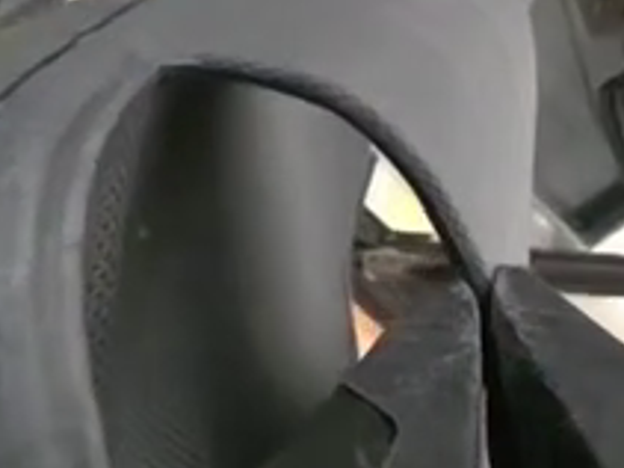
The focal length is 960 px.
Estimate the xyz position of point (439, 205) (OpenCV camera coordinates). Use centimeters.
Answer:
(1.5, -0.3, 10.9)

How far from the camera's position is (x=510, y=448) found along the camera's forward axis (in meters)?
0.078

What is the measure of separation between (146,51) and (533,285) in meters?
0.058

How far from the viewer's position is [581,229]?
11.667 ft

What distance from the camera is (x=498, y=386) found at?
0.080 meters

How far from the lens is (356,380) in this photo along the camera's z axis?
0.075 metres

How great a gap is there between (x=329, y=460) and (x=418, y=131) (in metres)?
0.059

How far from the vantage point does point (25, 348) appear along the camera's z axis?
0.320 ft

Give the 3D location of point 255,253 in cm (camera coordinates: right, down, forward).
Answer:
(-0.9, 0.3, 16.0)

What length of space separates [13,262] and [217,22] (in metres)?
0.045

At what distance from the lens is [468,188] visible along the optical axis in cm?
11.6

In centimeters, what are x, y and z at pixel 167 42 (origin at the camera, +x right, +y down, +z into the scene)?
(-1.9, -2.5, 12.4)

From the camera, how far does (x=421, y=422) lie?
0.226 ft

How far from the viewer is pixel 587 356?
80 mm

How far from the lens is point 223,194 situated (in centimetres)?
15.2
